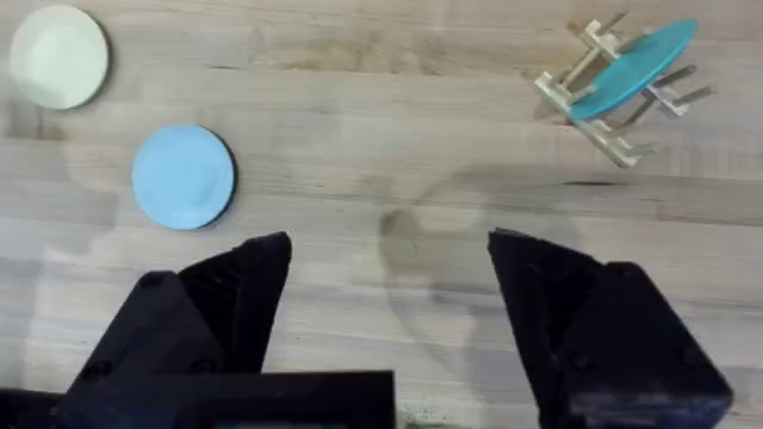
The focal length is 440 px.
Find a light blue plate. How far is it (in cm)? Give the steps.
Pixel: (183, 174)
Edge pixels: (131, 176), (236, 176)
Apparent size = 236 - 131 = 105 px
Real size: about 12.0 cm
Distance = focal length * real size / apparent size = 440 * 12.0 / 105 = 50.3 cm
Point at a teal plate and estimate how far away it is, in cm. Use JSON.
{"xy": [632, 69], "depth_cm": 36.5}
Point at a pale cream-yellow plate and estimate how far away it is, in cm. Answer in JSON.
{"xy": [59, 55], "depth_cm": 48.5}
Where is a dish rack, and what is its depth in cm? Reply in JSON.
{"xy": [615, 145], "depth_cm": 42.9}
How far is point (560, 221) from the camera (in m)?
0.45
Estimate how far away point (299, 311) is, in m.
0.47
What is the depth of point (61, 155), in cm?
49.1
